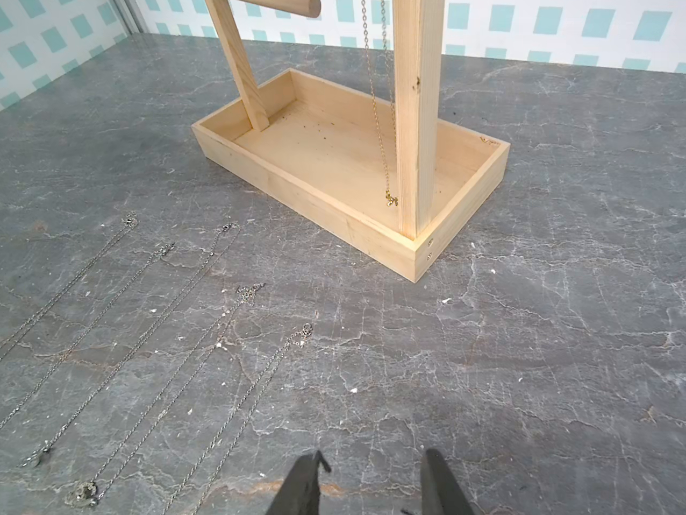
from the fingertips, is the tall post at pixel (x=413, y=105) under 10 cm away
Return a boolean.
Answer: False
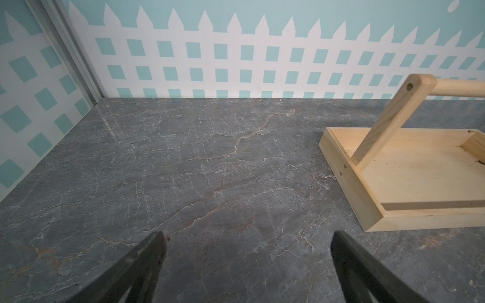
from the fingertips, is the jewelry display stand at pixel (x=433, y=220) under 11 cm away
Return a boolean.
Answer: False
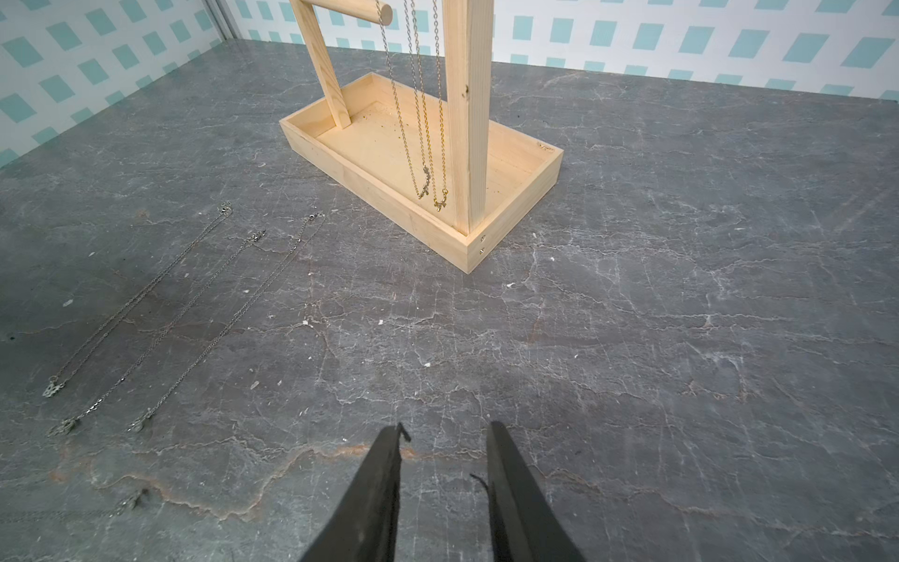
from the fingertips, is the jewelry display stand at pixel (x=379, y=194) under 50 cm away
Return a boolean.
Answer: True
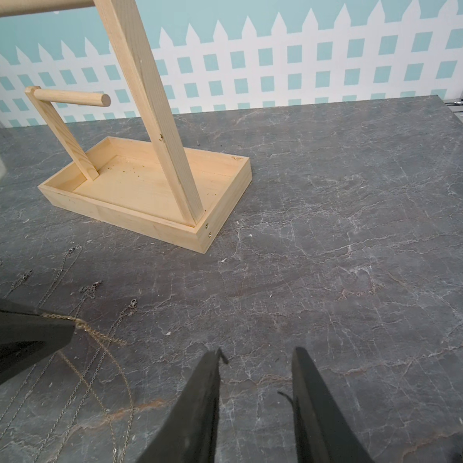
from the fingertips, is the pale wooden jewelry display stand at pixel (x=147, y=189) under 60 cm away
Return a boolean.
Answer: True
